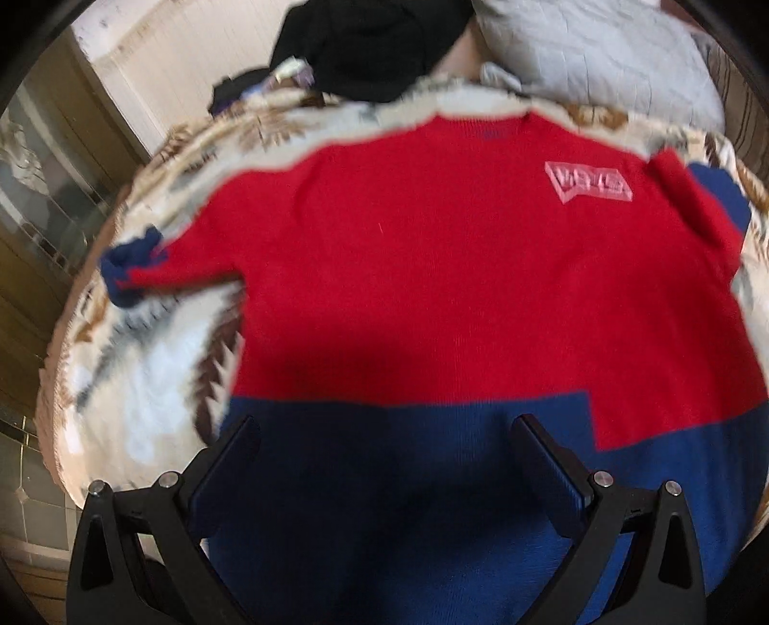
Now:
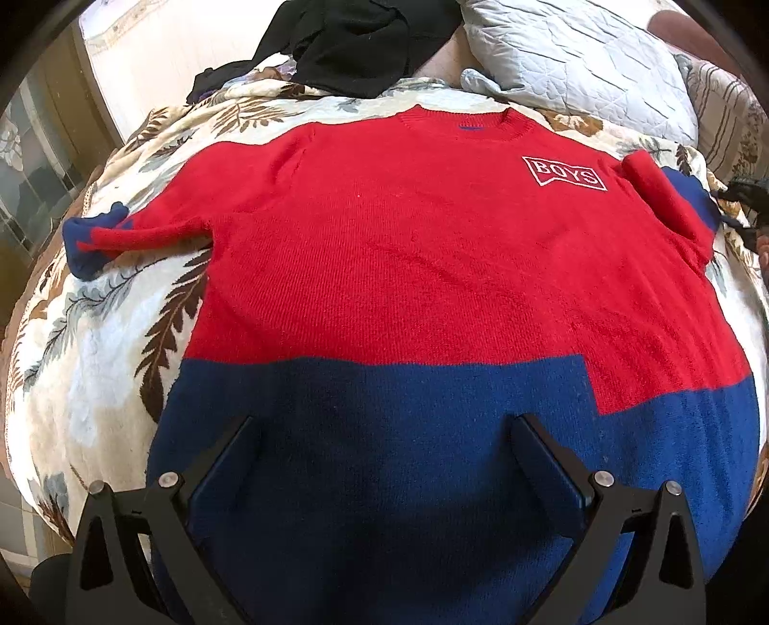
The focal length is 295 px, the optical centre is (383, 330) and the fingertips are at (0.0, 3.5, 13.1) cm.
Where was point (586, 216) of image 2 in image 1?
[607, 231]
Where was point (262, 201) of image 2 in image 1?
[288, 235]
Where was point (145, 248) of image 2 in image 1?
[182, 281]
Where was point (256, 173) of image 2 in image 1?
[281, 204]
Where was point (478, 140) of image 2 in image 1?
[498, 151]
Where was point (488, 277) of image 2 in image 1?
[500, 310]
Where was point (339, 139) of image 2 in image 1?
[360, 161]
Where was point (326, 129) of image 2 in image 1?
[346, 150]
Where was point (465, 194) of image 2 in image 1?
[484, 219]
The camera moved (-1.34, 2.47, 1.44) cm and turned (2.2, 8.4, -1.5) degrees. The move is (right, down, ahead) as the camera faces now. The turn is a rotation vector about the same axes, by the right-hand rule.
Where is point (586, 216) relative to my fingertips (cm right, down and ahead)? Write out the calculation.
Match in image 1: (607, 231)
Lens distortion: too large to triangulate
Estimated depth: about 17.5 cm
Right of the camera: about 15.7 cm
Down from the camera: about -8.9 cm
From the fingertips = (right, down, depth) - fingertips = (15.7, -8.9, 17.5) - (0.0, 3.5, 13.1) = (15.7, -12.4, 4.4) cm
Between the fingers? no
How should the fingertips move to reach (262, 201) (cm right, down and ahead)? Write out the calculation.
Match in image 1: (288, 235)
Lens distortion: too large to triangulate
Estimated depth: about 18.2 cm
Right of the camera: about -8.6 cm
Down from the camera: about -9.2 cm
From the fingertips = (right, down, depth) - fingertips = (-8.6, -9.2, 18.2) - (0.0, 3.5, 13.1) = (-8.6, -12.7, 5.1) cm
Between the fingers? no
